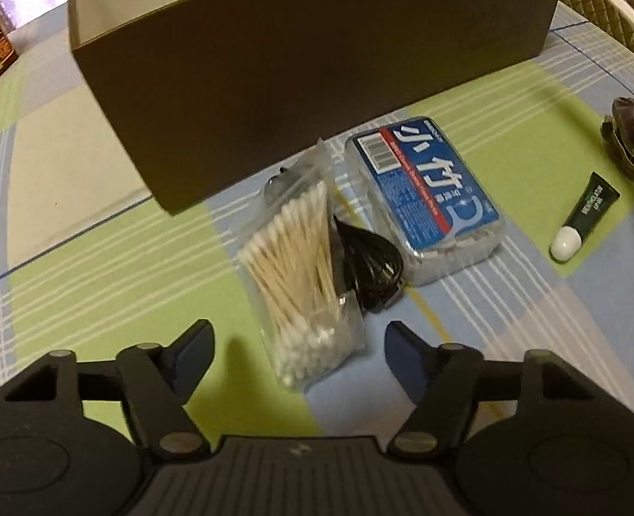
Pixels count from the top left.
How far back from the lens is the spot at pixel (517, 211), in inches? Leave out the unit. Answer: 8.3
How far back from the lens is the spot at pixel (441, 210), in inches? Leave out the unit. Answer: 7.0
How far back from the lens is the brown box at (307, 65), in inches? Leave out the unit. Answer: 7.3
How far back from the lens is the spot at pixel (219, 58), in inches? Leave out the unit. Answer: 6.2
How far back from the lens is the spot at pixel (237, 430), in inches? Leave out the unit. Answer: 6.5
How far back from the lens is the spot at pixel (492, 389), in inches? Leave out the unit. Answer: 3.5
